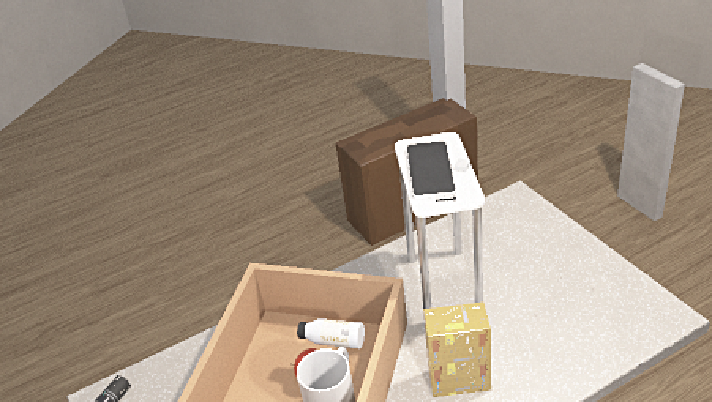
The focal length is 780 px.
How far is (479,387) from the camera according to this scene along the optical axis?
135.3cm

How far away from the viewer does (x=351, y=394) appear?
51.58 inches

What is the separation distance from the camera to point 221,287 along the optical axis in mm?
2919

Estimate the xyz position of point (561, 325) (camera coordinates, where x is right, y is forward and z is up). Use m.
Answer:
(0.382, 1.457, -0.234)

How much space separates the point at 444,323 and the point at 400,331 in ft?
0.585

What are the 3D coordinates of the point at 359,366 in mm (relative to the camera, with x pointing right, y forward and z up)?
(6, 1432, -303)

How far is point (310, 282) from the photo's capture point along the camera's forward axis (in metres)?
1.481

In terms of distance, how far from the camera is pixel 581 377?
136.0 centimetres

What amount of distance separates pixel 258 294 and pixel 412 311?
302 mm

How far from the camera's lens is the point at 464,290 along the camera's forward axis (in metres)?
1.554

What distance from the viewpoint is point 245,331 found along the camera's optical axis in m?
1.478

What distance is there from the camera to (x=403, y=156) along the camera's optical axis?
1.433m

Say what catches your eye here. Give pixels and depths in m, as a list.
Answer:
- bottle (332, 333): 1.350 m
- phone (430, 171): 1.376 m
- battery (112, 394): 1.413 m

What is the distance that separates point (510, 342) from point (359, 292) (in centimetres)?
29.3
